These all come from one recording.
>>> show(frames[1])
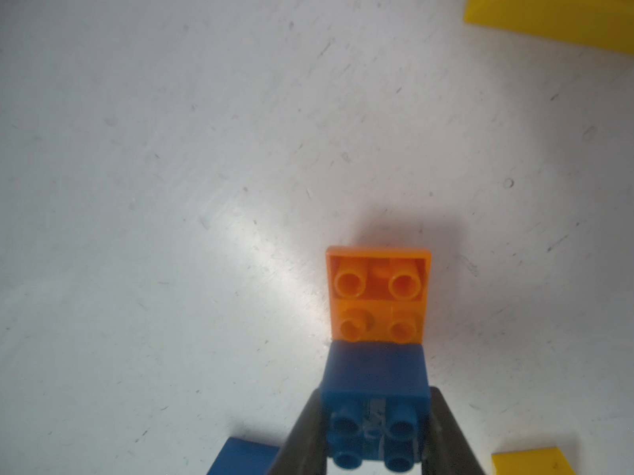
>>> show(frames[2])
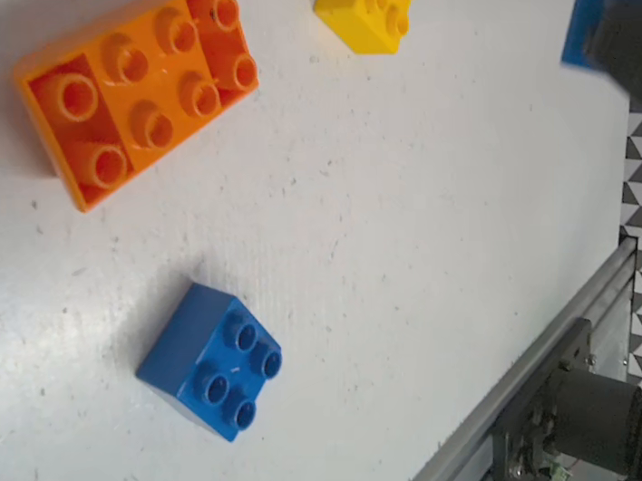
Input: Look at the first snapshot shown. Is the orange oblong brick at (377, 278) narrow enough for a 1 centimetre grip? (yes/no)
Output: No.
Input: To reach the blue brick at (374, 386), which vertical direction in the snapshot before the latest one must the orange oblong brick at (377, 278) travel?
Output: down
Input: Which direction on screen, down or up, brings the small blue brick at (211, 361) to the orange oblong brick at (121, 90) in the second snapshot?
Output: up
